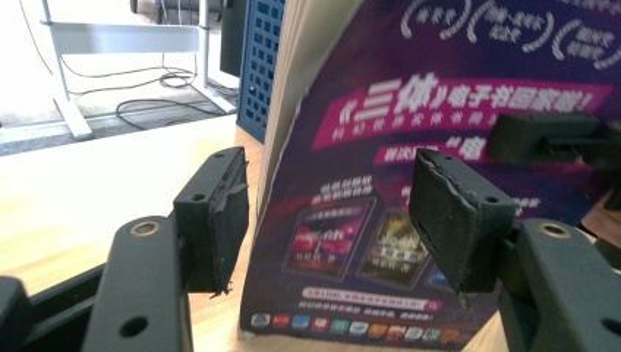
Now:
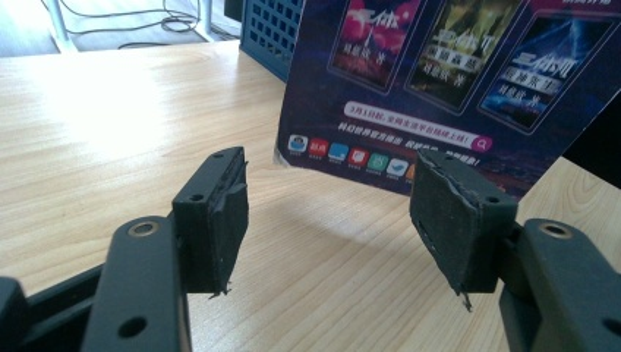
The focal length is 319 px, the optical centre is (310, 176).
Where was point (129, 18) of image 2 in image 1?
[129, 76]
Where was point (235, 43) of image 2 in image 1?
[231, 118]
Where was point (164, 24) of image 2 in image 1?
[162, 80]
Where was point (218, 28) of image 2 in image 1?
[215, 82]
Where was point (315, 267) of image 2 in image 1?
out of view
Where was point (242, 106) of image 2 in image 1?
hidden
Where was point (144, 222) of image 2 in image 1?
on the gripper
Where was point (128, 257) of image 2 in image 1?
on the gripper
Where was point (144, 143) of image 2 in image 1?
hidden
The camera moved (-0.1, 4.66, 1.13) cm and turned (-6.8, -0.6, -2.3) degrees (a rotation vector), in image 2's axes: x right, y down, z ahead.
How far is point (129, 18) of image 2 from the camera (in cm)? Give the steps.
In image 1: (129, 76)
Lens distortion: small
Corrected for the turn = (129, 76) rotated by (6.8, 0.6, 2.3) degrees = (130, 26)
Disparity in y = 26 - 18 = 8 px, too small to triangulate
Estimated depth ~ 183.1 cm
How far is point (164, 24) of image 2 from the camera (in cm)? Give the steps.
In image 1: (162, 80)
Lens distortion: small
Corrected for the turn = (162, 80) rotated by (6.8, 0.6, 2.3) degrees = (164, 31)
Disparity in y = 31 - 24 = 7 px, too small to triangulate
Estimated depth ~ 189.0 cm
